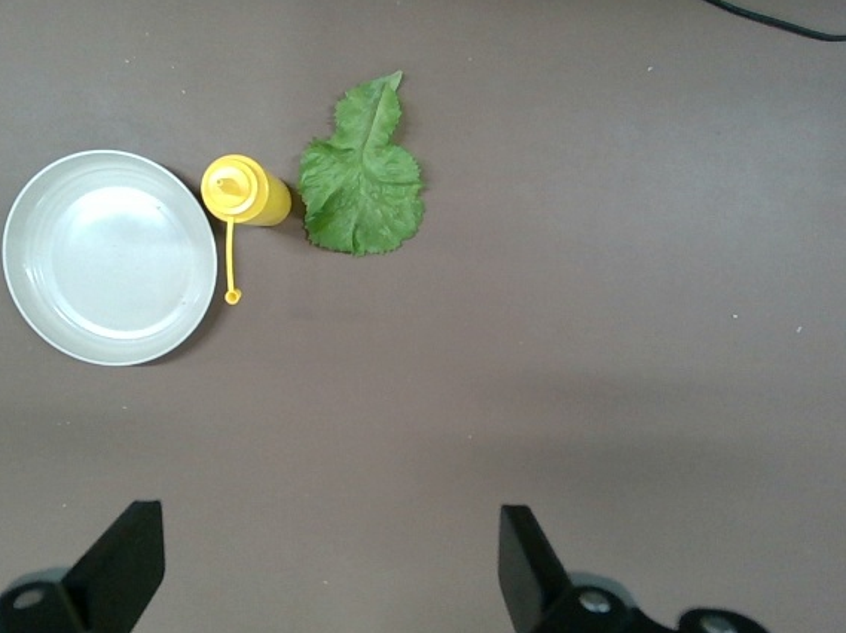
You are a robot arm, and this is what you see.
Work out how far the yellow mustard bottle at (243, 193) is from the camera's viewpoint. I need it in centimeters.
39.5

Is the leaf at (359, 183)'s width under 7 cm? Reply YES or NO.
NO

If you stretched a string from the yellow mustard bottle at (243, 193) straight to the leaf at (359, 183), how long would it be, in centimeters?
16.0

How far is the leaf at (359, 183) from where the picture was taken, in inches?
20.9

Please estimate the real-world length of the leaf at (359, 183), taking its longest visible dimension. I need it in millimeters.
148

